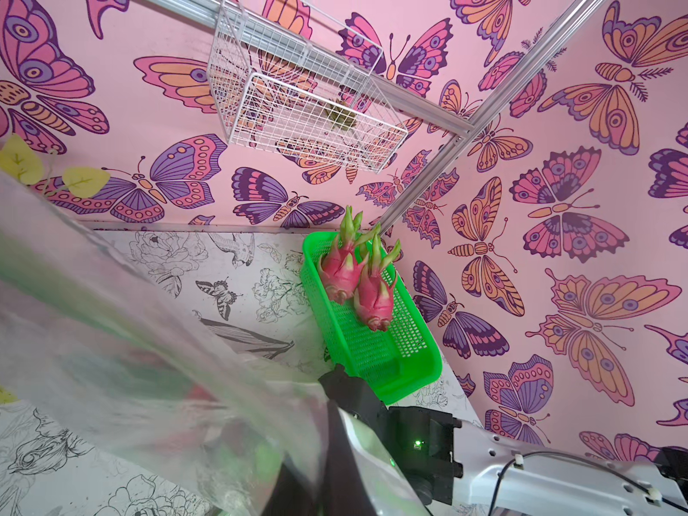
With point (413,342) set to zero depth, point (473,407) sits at 0.12 m.
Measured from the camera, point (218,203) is 0.63 m away.
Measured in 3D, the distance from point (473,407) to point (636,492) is 0.60 m.
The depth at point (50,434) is 0.33 m.
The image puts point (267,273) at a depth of 0.66 m.
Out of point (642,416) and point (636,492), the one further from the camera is point (642,416).
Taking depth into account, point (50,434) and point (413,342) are 0.66 m apart.
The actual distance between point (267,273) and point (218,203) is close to 0.18 m.
